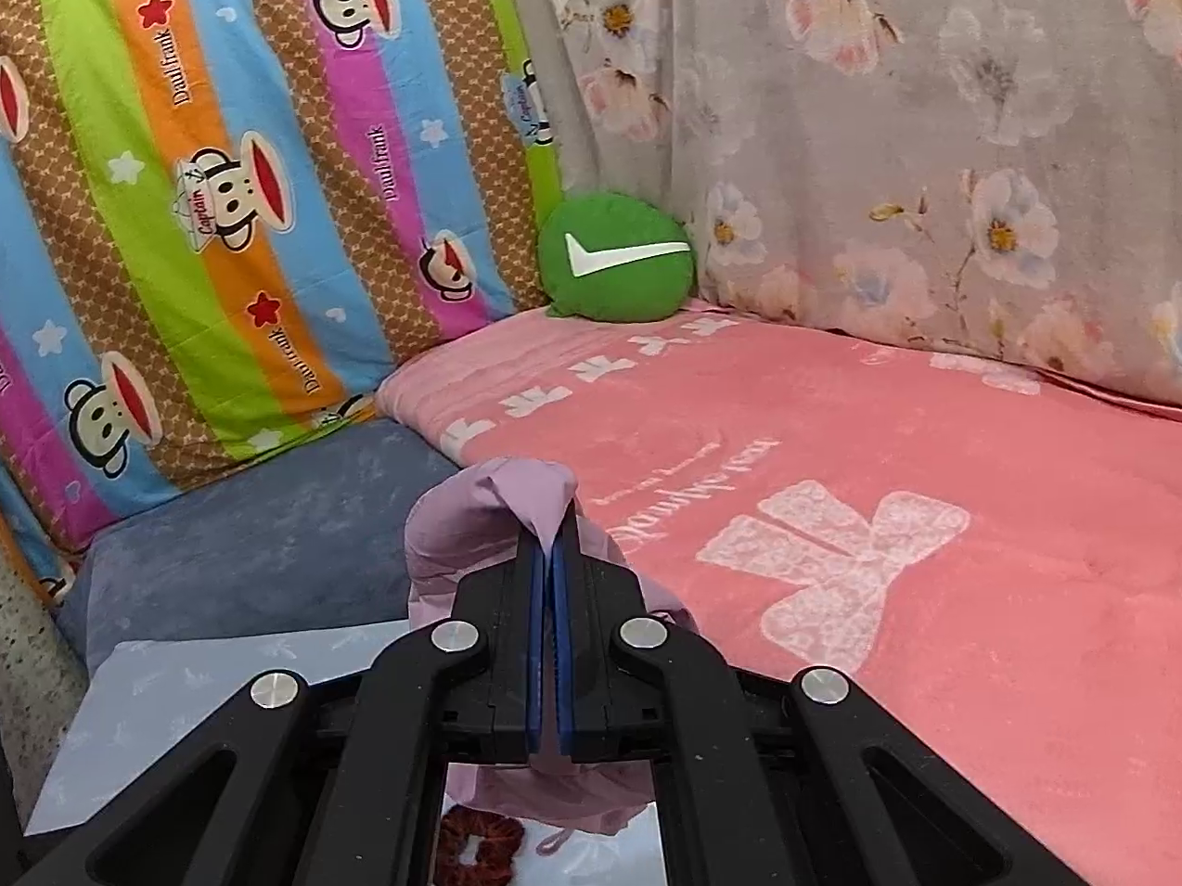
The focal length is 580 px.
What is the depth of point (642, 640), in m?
0.077
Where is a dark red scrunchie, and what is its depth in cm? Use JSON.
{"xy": [491, 872], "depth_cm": 29.9}
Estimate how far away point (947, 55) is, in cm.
56.7
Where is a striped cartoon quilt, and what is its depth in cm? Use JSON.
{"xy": [223, 152], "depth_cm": 80.9}
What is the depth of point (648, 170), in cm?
120.2
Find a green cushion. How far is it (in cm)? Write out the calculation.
Position in the image: (594, 273)
Edge pixels: (539, 257), (693, 257)
Size in the image = 693 − 539 = 154 px
Real size ≈ 34.7 cm
Depth = focal length × real size ÷ size in the image = 580 × 34.7 ÷ 154 = 130.7 cm
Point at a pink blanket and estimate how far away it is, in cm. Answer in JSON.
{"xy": [1017, 558], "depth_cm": 41.0}
